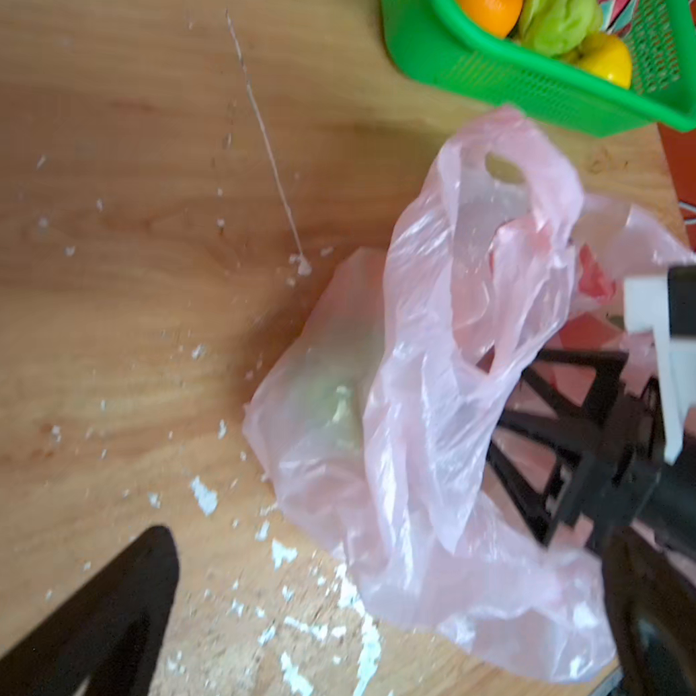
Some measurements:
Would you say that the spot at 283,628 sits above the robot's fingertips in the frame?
no
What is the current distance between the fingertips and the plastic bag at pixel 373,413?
roughly 9.4 cm
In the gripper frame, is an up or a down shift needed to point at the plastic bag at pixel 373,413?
down
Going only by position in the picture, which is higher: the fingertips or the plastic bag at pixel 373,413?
the plastic bag at pixel 373,413
